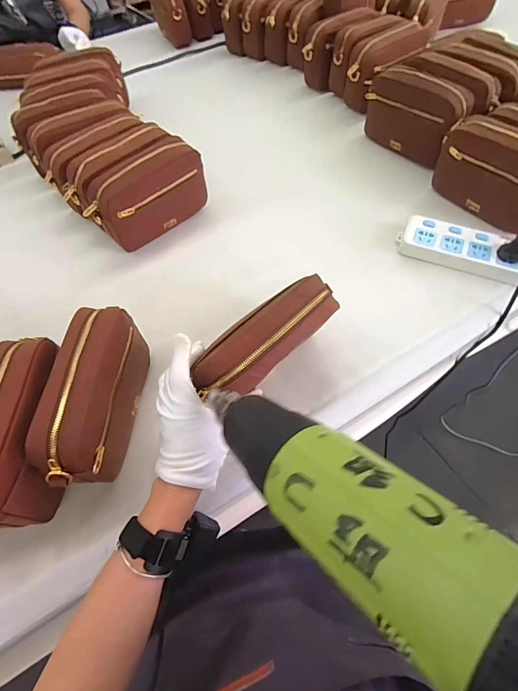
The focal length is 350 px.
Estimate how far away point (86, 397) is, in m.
0.389
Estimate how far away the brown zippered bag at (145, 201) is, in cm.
60.4
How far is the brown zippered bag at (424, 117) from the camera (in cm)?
68.0
